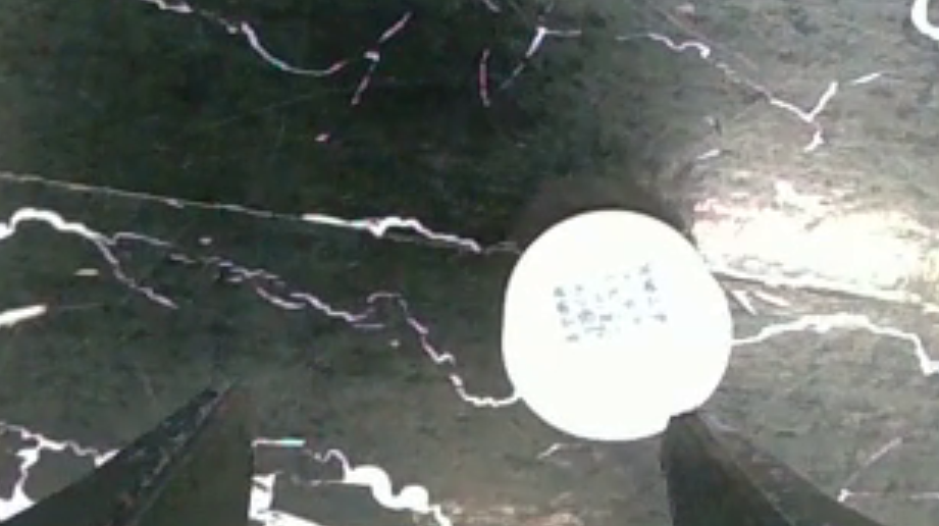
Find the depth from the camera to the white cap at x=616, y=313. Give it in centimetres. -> 16.7 centimeters
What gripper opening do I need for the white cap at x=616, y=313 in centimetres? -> 3.2 centimeters
